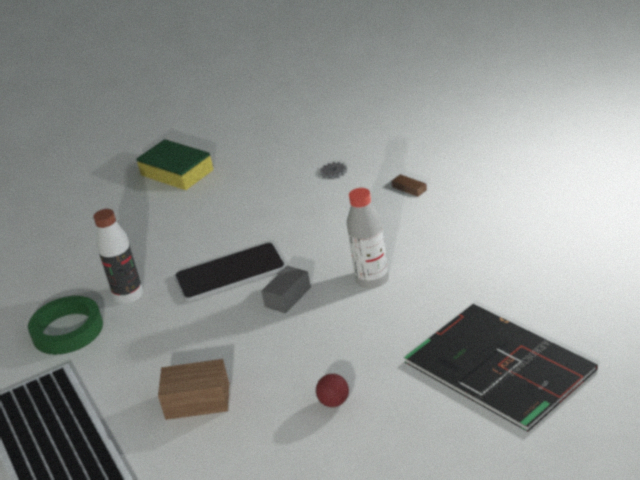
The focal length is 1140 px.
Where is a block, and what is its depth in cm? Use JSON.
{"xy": [286, 289], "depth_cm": 161.1}
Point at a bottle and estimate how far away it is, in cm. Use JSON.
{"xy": [366, 240], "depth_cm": 158.7}
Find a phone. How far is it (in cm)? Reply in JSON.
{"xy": [229, 272], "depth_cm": 170.5}
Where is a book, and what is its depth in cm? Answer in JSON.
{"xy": [501, 366], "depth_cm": 145.0}
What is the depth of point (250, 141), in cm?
203.4
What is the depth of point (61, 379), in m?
1.546
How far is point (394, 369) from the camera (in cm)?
148.9
